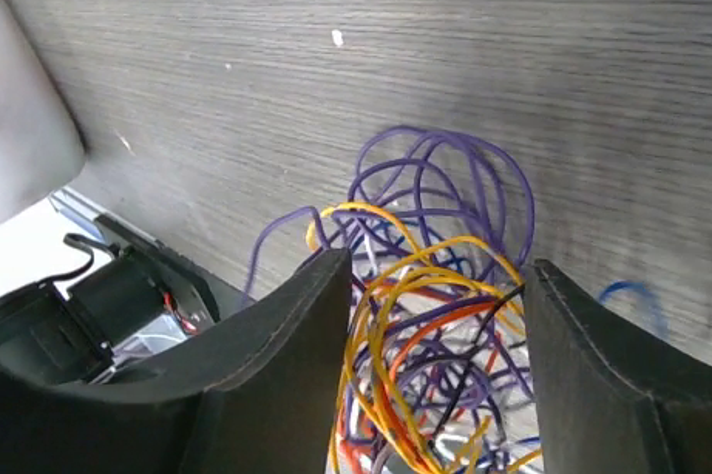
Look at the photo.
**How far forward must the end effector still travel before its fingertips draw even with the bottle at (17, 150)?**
20.7 cm

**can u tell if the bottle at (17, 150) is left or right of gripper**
left

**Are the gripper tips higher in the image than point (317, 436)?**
yes

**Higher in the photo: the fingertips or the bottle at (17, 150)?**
the bottle at (17, 150)

